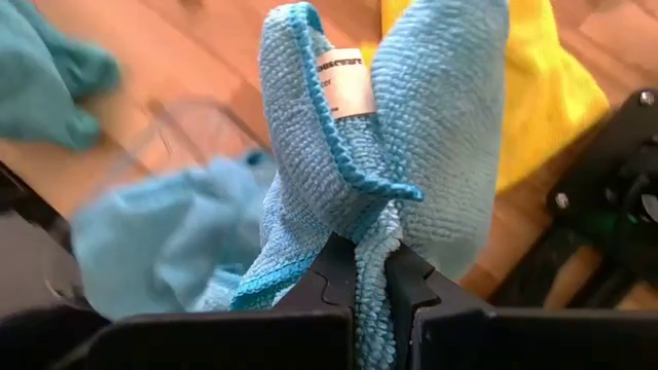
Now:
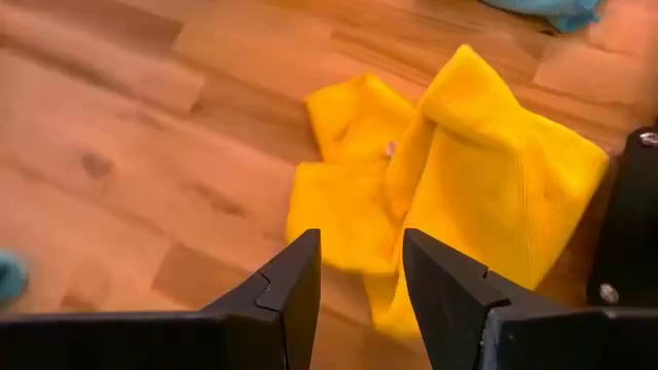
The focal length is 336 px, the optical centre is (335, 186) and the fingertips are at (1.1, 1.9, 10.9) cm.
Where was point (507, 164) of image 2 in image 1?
[528, 86]
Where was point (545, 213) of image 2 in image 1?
[542, 132]
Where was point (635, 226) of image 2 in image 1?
[602, 160]
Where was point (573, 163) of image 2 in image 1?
[578, 100]
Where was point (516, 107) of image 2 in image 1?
[554, 42]
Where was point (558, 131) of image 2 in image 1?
[578, 70]
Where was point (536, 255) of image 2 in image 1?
[521, 161]
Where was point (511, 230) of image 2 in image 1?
[513, 137]
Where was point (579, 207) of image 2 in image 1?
[568, 136]
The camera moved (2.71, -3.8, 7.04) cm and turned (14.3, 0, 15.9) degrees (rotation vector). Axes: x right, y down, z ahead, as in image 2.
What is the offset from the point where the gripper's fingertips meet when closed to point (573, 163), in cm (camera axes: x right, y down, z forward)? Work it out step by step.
Match in image 1: (578, 100)
Lens distortion: small
Without the rotation = (578, 100) rotated by (-14.3, 0, -15.9) degrees = (545, 125)
Parallax in y = 125 - 163 = -38 px
Pixels from centre = 125 - 186 = -61 px
Depth = (focal length * move down - pixels from centre * move ahead) / parallax = (336 * (-3.8) - (-61) * 7.04) / (-38) = (-1276.8 - (-429.44)) / (-38) = -847.36 / (-38) = 22.3 cm
Right of the camera: about 16.0 cm
Down from the camera: about -1.5 cm
Offset = (right, down, depth) - fingertips = (16.0, -1.5, 22.3) - (1.1, 1.9, 10.9) = (14.9, -3.4, 11.4) cm
Between the fingers? no
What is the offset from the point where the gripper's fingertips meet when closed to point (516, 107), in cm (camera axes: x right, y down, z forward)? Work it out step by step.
Match in image 1: (554, 42)
Lens distortion: small, but the parallax is too slight for a reliable depth
Estimated depth: about 21.0 cm
Right of the camera: about 11.5 cm
Down from the camera: about -5.0 cm
Offset = (right, down, depth) - fingertips = (11.5, -5.0, 21.0) - (1.1, 1.9, 10.9) = (10.4, -6.9, 10.1) cm
Between the fingers? no
